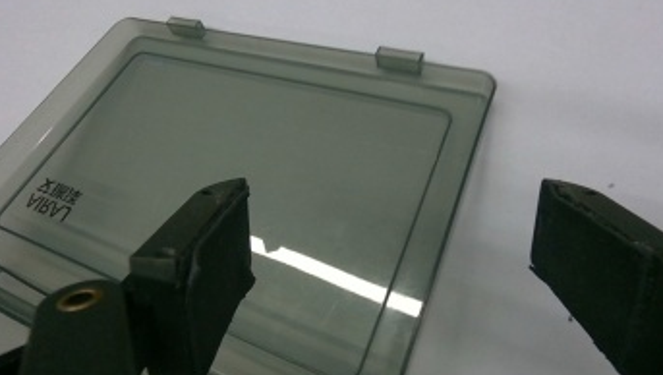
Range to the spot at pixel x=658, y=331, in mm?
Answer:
64 millimetres
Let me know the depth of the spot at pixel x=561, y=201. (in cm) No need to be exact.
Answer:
8 centimetres
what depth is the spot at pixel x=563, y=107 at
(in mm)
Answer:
157 millimetres
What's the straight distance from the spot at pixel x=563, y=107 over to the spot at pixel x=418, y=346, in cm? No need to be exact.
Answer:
11 centimetres
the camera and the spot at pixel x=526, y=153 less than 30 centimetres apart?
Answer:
yes
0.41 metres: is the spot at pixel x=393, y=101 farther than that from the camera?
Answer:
no
